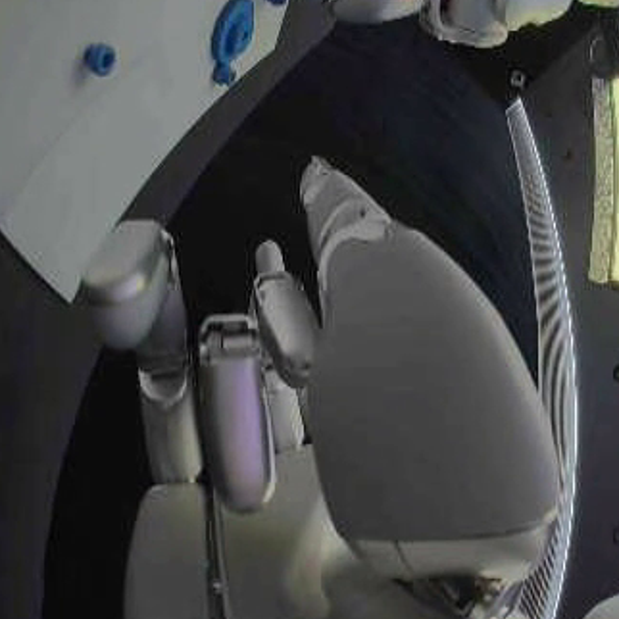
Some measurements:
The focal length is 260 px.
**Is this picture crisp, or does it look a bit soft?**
It looks a bit soft and grainy, with fairly dim lighting.

**Quick one: the spot at 491,66 nearer the lens than the point located at 233,29? Reply YES or NO.**
NO

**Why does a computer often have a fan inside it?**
The fan moves air through the computer to keep its parts from overheating.

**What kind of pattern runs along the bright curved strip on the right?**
Fine dark and light lines

**Give me the difference in range between the spot at 543,150 and the spot at 523,266, the first being farther. Give it in meters. Round it.**
By about 0.2 metres.

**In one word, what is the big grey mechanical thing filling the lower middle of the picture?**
Hand

**Of the spot at 502,250 and the spot at 466,131, is the latter farther from the camera? Reply YES or NO.**
YES

